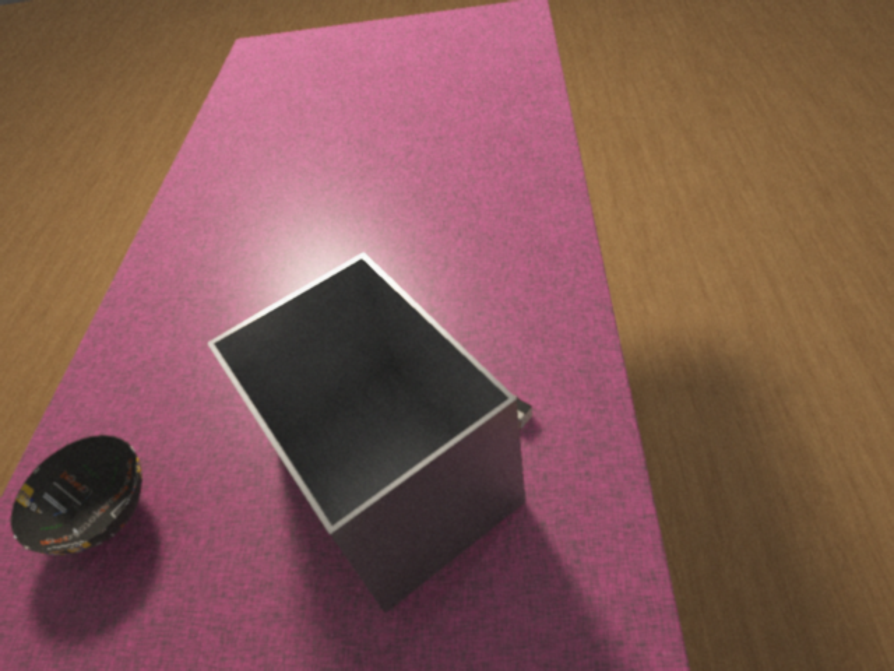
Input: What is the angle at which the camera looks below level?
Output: Approx. 49°
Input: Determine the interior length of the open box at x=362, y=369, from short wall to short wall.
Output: Approx. 216 mm
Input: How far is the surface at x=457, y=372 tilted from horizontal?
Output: Approx. 90°
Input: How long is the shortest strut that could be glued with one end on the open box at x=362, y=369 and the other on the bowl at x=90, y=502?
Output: Approx. 121 mm
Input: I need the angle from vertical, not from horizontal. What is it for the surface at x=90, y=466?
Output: Approx. 34°
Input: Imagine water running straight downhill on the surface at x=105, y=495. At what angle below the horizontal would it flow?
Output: Approx. 0°
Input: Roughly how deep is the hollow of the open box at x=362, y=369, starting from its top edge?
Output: Approx. 170 mm
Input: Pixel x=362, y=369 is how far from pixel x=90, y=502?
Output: Approx. 313 mm
